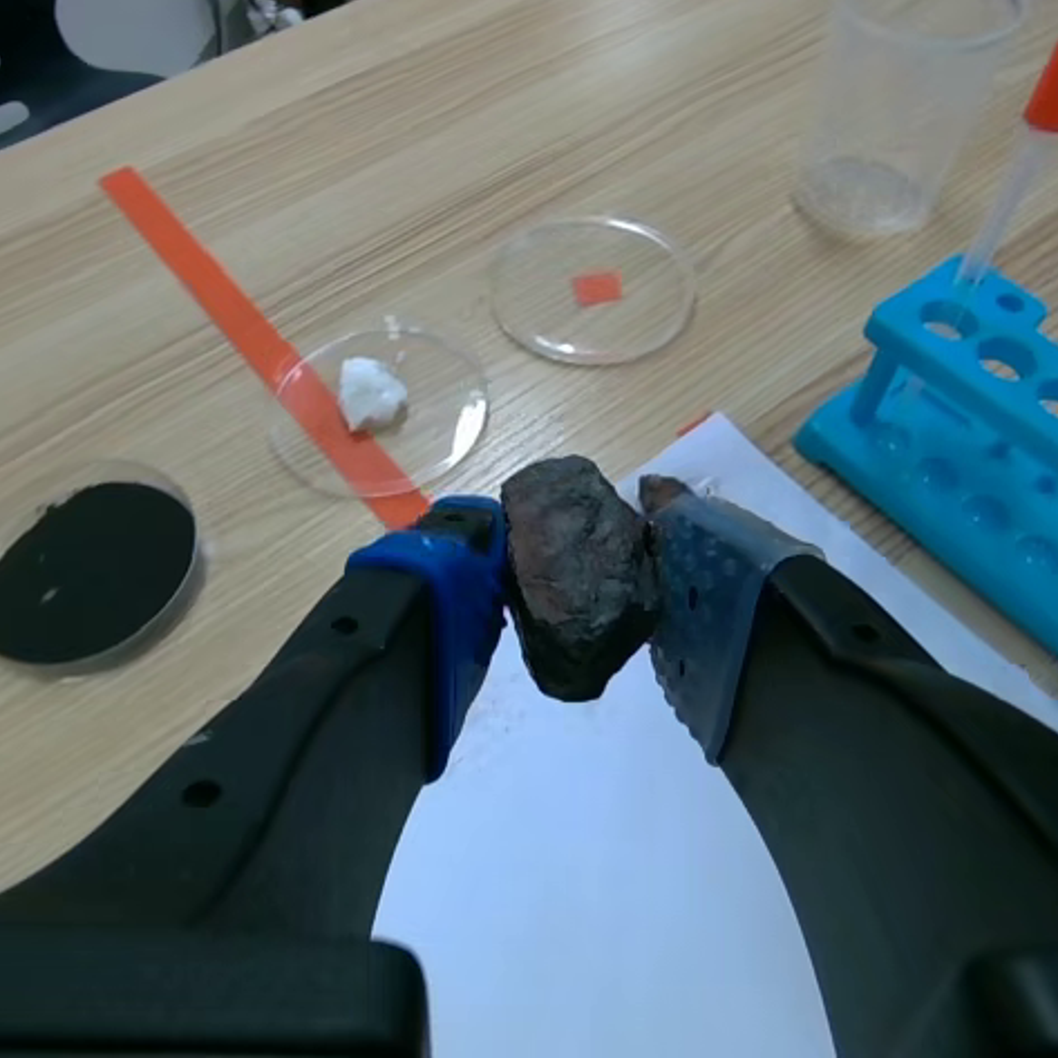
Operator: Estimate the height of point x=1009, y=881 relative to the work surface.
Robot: Approximately 8.1 inches.
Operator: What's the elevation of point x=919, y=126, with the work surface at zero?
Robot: Approximately 2.1 inches.
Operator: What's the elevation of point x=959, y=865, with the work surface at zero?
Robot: Approximately 7.9 inches.
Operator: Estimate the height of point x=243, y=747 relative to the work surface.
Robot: Approximately 7.9 inches.
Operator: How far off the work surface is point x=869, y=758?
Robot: Approximately 7.5 inches.
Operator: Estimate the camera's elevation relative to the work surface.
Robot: Approximately 11.0 inches.
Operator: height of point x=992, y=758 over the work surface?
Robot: Approximately 8.1 inches.
